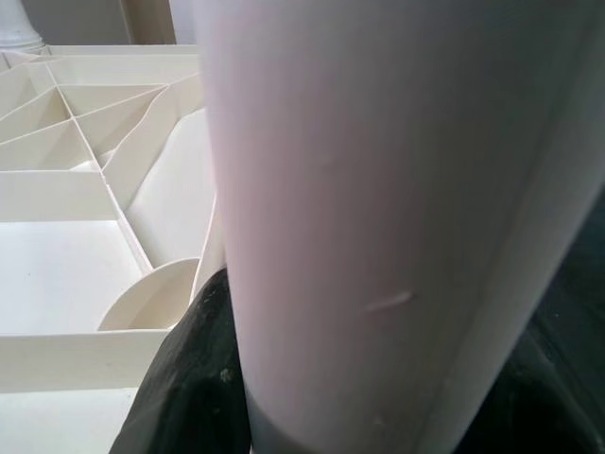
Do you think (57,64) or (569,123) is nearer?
(569,123)

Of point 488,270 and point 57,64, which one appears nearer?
point 488,270

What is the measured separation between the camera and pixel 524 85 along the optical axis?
1.64 inches

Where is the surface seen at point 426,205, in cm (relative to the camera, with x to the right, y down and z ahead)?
(1.6, -0.2, 4.8)

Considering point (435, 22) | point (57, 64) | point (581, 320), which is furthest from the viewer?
point (57, 64)

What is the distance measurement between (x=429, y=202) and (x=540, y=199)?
0.02m

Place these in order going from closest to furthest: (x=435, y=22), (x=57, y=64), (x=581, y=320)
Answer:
(x=435, y=22), (x=581, y=320), (x=57, y=64)

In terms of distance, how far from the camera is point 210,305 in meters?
0.07

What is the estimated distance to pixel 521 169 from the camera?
0.05 meters

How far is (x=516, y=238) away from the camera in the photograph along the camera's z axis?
0.173ft

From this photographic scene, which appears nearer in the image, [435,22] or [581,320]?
[435,22]

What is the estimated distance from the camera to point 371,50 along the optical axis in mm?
41

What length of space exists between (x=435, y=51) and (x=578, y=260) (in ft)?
0.15

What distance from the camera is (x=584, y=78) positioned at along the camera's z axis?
0.141 feet

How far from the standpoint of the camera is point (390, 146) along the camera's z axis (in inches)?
1.75

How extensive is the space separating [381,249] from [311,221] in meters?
0.01

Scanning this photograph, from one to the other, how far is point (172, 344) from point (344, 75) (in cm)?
4.9

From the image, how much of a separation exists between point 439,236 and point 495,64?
2.1cm

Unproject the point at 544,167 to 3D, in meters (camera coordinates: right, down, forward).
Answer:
(0.031, -0.007, 0.048)

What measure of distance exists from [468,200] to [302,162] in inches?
0.84

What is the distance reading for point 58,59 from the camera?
37.0 cm

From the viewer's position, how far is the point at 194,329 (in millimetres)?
62

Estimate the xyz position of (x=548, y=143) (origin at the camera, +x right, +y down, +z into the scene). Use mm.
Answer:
(30, -10, 46)
